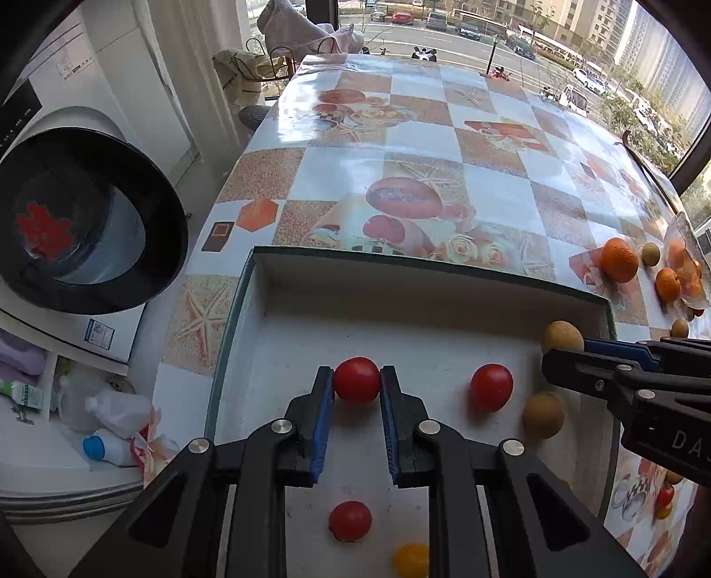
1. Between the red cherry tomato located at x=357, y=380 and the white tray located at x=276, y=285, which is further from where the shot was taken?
white tray
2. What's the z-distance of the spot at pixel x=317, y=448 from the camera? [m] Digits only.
0.074
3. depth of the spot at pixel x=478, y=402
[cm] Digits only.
11.8
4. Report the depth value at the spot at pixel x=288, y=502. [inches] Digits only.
4.3
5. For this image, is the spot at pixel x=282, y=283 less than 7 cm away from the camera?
no
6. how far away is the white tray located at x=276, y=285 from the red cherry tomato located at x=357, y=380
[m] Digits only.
0.071
